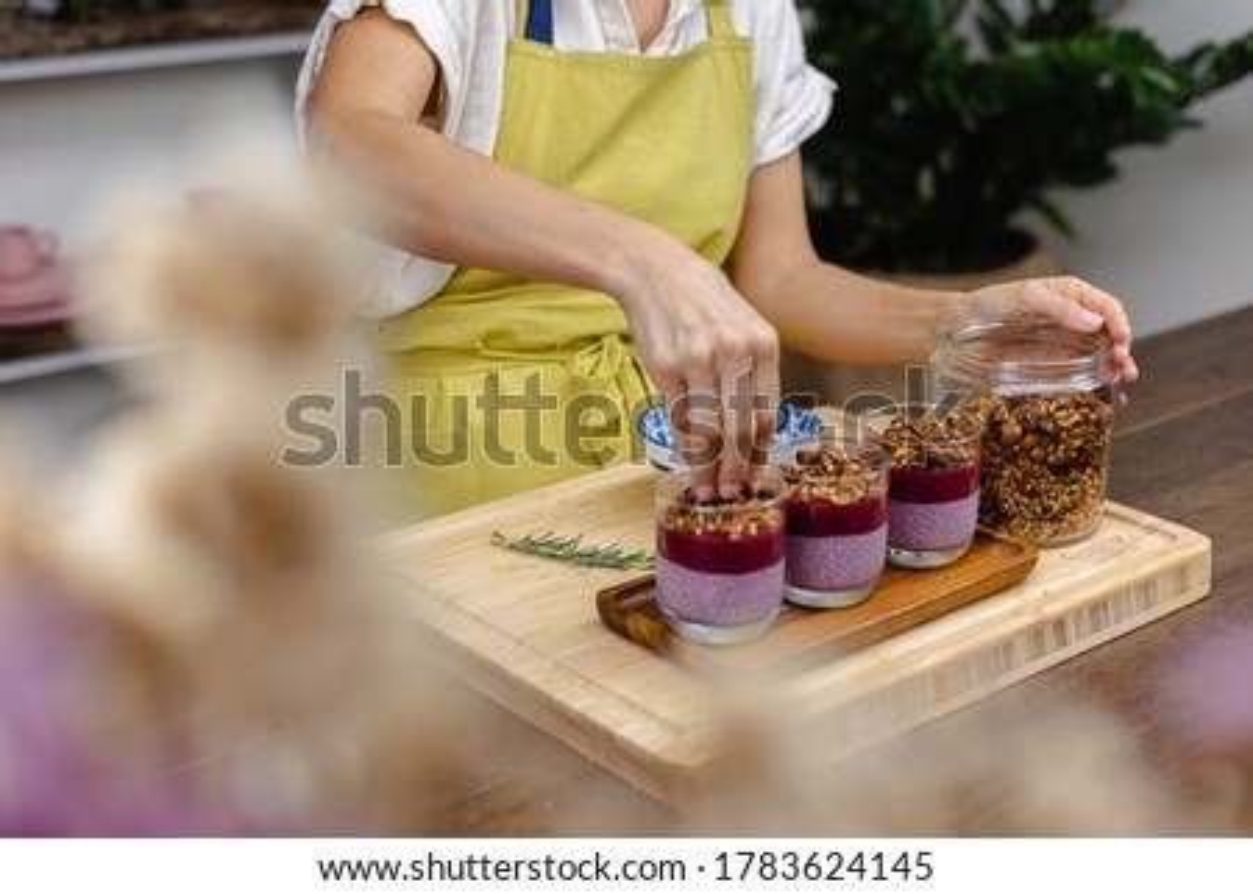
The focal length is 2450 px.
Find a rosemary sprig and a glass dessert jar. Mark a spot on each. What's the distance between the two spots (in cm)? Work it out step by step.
Rosemary sprig: at (577, 550), depth ≈ 141.6 cm
Glass dessert jar: at (1034, 421), depth ≈ 140.0 cm
Difference across the image ≈ 27.1 cm
Depth difference = 141.6 − 140.0 = 1.6 cm
Straight-line distance = √(difference across the image² + depth difference²) = √(27.1² + 1.6²) = 27.1 cm
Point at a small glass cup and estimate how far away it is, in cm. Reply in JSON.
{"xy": [836, 522], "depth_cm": 128.0}
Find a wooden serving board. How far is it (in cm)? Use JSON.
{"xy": [680, 706], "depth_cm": 123.4}
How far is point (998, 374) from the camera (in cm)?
141.0
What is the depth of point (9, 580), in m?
0.785
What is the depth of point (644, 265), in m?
1.282
